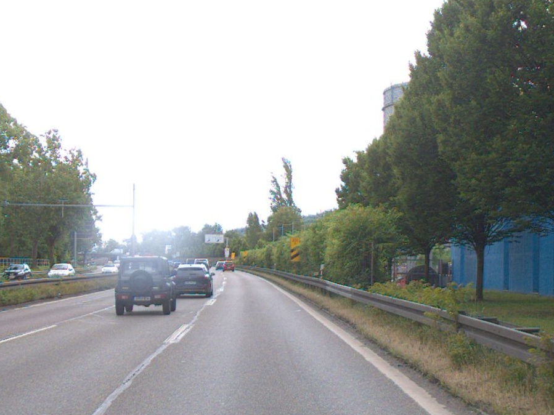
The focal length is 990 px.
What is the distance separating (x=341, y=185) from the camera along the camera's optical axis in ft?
235

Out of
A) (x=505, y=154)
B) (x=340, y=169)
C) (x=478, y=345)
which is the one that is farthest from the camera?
(x=340, y=169)

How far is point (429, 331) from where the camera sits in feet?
51.9

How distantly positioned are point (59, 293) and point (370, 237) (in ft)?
62.0

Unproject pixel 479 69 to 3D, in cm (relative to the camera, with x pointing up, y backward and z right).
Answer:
(393, -2988, 606)

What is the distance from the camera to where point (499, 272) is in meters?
63.1

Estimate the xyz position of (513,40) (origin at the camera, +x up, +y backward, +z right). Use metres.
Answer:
(4.60, -29.00, 6.85)

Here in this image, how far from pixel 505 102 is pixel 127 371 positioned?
78.2 feet

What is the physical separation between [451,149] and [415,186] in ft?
35.8

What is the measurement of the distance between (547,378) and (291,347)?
827 cm

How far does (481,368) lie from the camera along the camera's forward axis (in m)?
11.8

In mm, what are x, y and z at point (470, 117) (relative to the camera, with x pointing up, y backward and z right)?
(2620, -30592, 5934)

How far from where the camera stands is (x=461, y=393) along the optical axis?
10752mm

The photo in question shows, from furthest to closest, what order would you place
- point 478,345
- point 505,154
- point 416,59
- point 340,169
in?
point 340,169 > point 416,59 > point 505,154 > point 478,345

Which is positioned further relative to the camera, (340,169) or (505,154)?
(340,169)

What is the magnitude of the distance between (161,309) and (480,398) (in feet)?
63.3

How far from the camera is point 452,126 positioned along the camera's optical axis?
33.7 meters

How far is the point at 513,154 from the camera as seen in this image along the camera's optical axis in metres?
29.4

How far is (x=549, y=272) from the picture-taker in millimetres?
52357

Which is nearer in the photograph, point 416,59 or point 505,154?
point 505,154

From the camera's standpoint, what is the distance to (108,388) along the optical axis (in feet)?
39.4

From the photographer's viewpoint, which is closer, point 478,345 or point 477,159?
point 478,345

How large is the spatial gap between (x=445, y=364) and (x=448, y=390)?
1.48 meters
